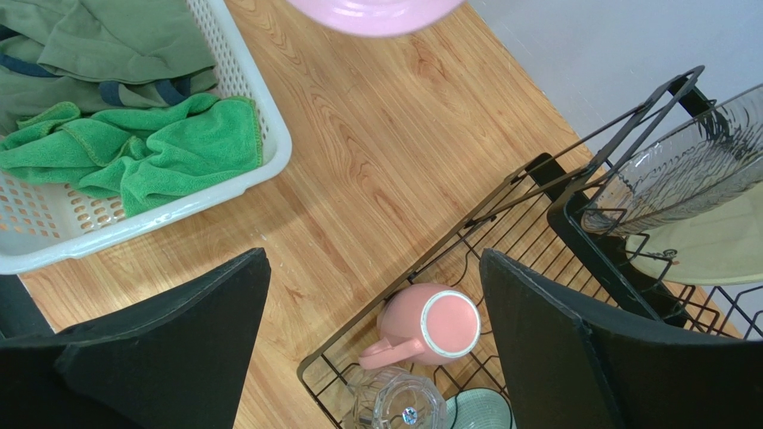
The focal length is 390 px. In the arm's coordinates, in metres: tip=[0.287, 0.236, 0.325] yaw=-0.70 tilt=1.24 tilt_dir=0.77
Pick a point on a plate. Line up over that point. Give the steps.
Plate: pixel (695, 170)
Going straight down, the gripper lands at: (299, 319)
Gap right in the image: about 0.227 m
Gap up in the image: about 0.077 m
Image right, in the arm's axes = (cos(yaw), sin(yaw)) = (cos(-0.70), sin(-0.70)) = (0.765, -0.644)
Image up, in the arm's axes = (-sin(yaw), cos(yaw)) = (0.644, 0.765)
Move = gap right * image right + gap up * image up = 0.227 * (0.765, -0.644) + 0.077 * (0.644, 0.765) = (0.223, -0.087) m
Target = tip + move = (0.287, 0.236) + (0.223, -0.087) = (0.510, 0.149) m
Length of the move = sqrt(0.223^2 + (-0.087)^2) = 0.239 m
Already lined up (within 0.02 m)? 0.239 >= 0.02, so no
